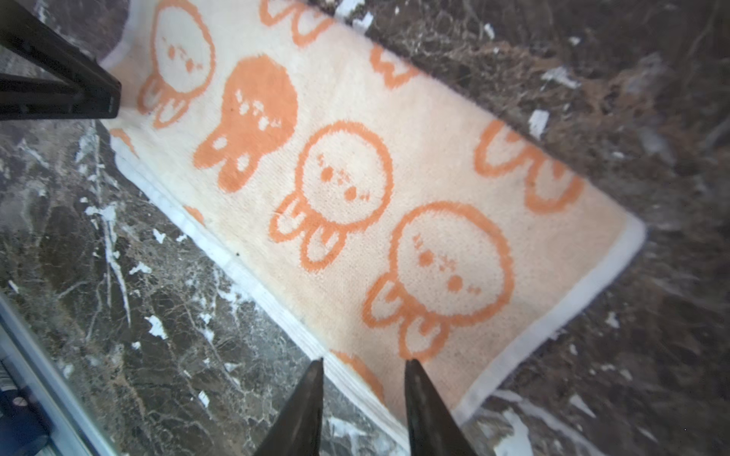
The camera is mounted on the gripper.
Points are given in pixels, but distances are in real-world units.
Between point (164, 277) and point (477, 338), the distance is 19 centimeters.
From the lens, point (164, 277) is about 17 centimeters away.
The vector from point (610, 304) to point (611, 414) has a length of 4 centimeters.
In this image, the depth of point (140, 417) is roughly 17 centimeters.
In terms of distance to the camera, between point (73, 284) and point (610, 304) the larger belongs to point (73, 284).
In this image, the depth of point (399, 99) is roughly 11 centimeters.
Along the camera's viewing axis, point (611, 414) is 10 centimeters out.
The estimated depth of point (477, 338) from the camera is 10 centimeters.
